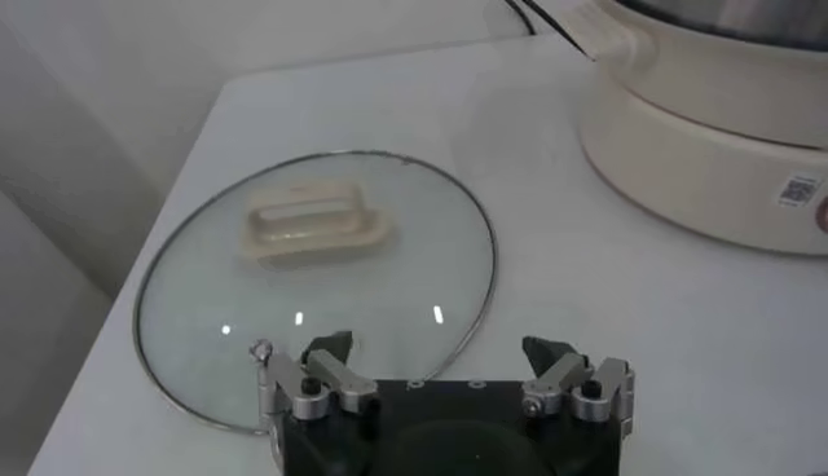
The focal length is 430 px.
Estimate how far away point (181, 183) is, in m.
0.451
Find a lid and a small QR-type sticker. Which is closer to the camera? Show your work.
Lid: at (343, 243), depth ≈ 31.5 cm
Small QR-type sticker: at (800, 188), depth ≈ 26.7 cm
Compare the depths: 26.7 < 31.5
Closer: small QR-type sticker
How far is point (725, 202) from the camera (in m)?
0.297
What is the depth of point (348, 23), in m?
0.589
